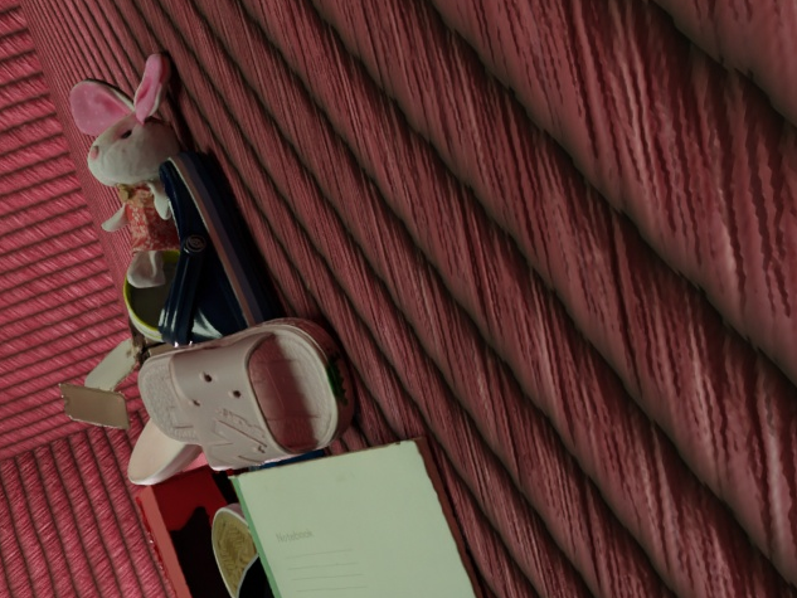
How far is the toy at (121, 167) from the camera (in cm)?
102.2
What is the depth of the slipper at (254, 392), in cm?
81.6
